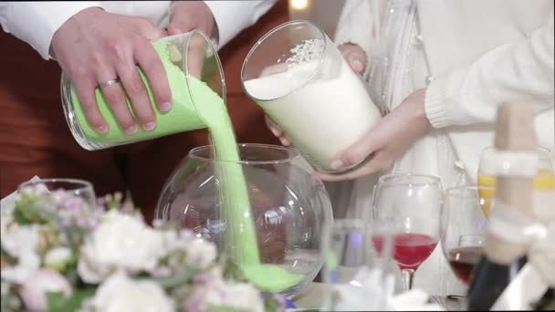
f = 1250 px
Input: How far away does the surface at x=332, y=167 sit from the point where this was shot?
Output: 160.6 cm.
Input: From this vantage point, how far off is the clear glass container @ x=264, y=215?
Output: 149.7 cm.
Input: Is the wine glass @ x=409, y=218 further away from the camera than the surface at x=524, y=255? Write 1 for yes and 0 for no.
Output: 1
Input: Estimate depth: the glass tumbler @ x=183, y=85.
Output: 151.2 cm.
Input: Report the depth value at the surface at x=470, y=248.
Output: 138.1 cm.
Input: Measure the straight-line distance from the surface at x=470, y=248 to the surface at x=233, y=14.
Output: 61.8 cm.
